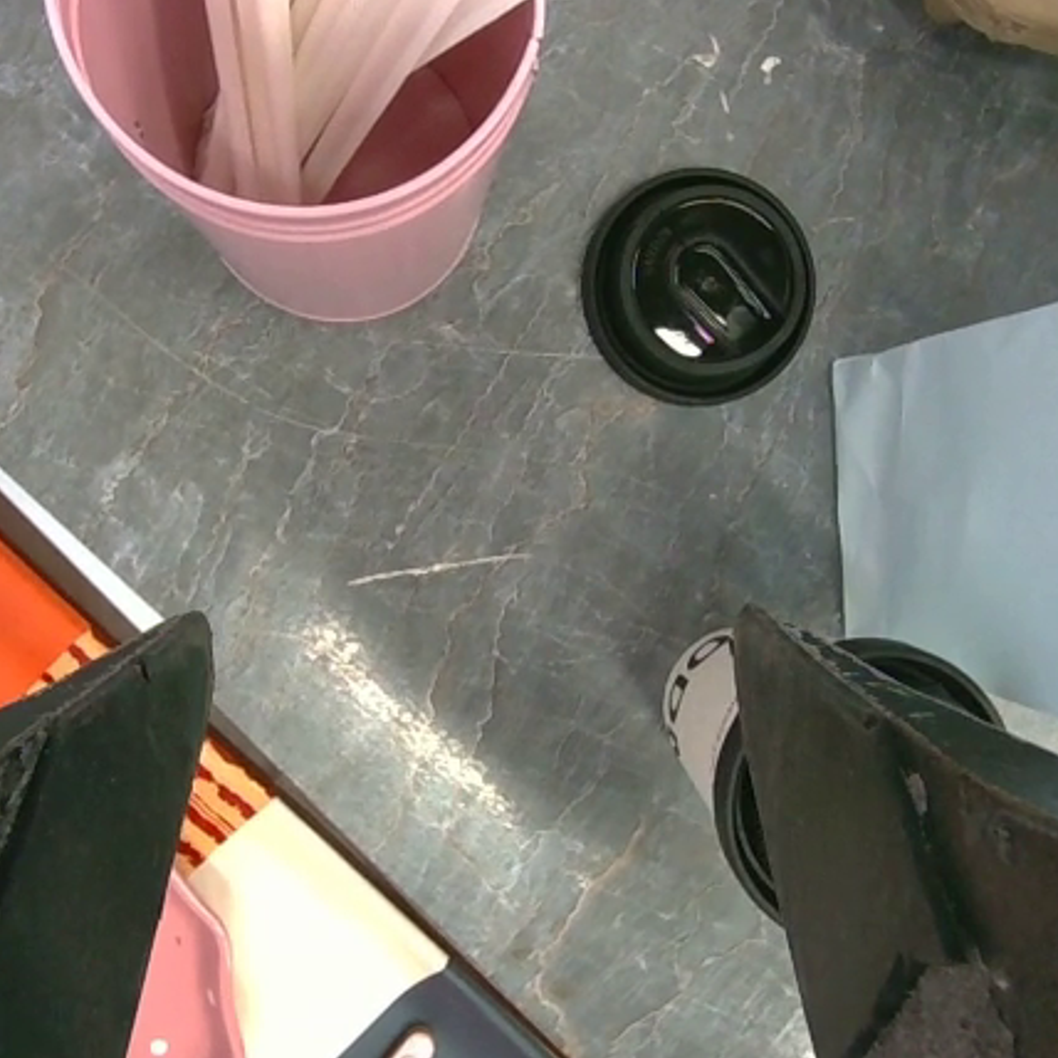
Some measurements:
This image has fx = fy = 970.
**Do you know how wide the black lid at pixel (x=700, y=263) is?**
About 8.5 centimeters.

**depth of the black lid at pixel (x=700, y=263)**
About 35.6 centimeters.

